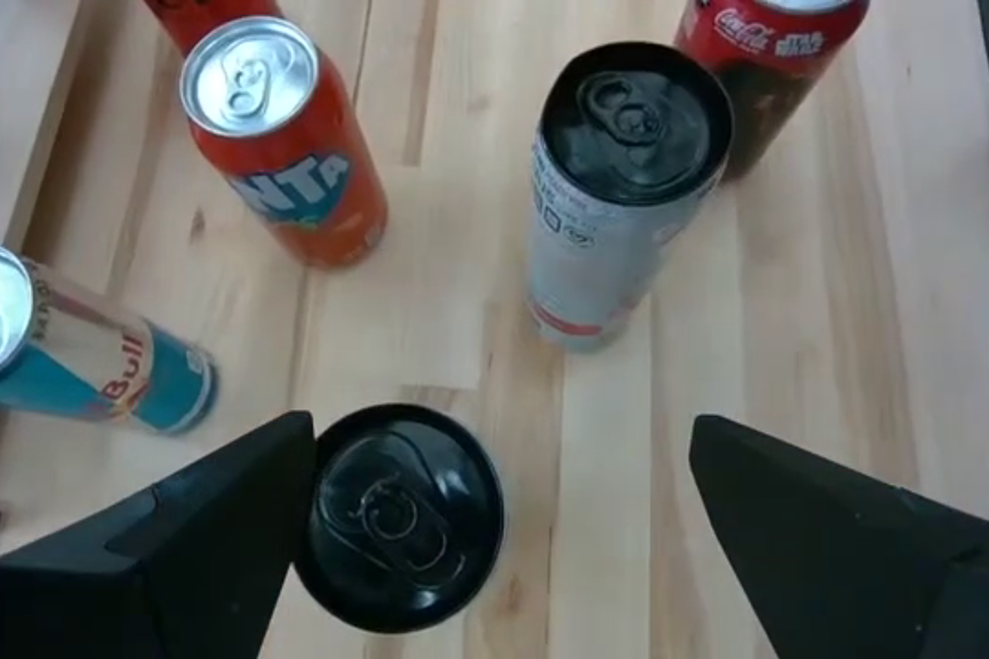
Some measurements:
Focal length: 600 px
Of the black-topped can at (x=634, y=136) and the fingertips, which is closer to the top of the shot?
The black-topped can at (x=634, y=136).
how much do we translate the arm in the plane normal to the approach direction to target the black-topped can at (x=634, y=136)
Right 4.2 centimeters; up 5.1 centimeters.
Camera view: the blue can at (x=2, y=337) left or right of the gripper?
Left.
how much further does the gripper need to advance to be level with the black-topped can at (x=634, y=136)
Approx. 8.2 centimeters.
